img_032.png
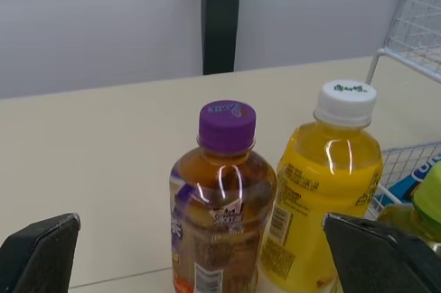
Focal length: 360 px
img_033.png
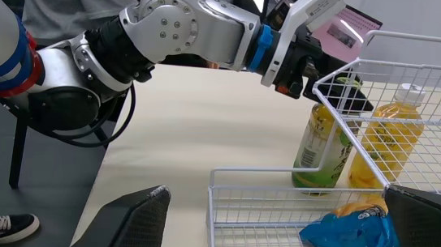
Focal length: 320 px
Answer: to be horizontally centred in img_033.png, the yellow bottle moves left.
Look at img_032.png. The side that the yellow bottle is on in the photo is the right.
